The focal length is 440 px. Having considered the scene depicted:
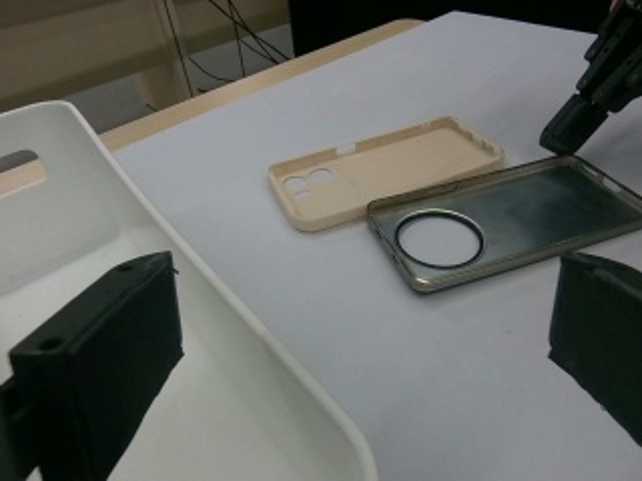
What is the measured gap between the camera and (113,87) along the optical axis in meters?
2.395

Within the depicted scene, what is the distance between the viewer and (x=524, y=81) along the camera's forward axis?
1.421 feet

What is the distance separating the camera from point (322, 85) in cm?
47.3

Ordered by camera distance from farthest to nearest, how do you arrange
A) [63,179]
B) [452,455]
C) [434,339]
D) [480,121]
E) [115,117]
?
[115,117]
[480,121]
[63,179]
[434,339]
[452,455]

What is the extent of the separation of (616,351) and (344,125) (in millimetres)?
343

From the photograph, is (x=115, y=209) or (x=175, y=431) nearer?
(x=175, y=431)

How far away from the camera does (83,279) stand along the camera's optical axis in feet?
0.884

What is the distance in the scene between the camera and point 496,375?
0.196m

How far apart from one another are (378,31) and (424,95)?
28.8 cm

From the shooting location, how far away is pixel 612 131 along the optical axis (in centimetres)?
34.7

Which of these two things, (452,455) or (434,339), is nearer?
(452,455)

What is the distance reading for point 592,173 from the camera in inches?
11.86

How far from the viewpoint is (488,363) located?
7.93 inches

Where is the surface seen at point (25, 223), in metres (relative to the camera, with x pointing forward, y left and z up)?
(0.260, 0.176, 0.010)

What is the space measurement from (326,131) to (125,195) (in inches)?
9.19

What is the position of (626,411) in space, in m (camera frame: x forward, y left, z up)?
(0.076, -0.054, -0.031)

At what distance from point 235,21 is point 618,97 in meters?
1.650
